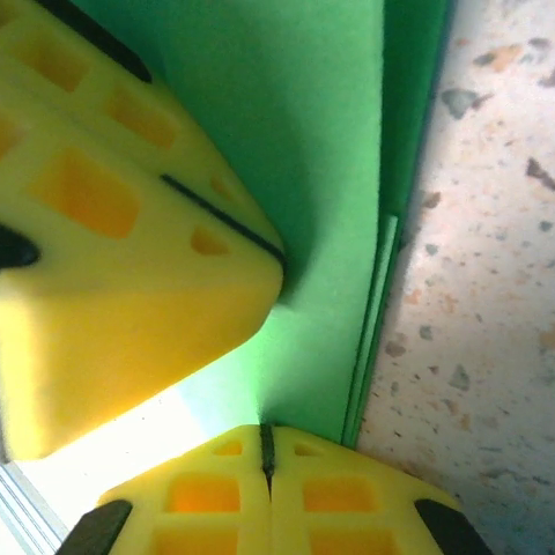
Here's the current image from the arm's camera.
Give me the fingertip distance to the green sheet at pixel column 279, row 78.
around 7.0 cm
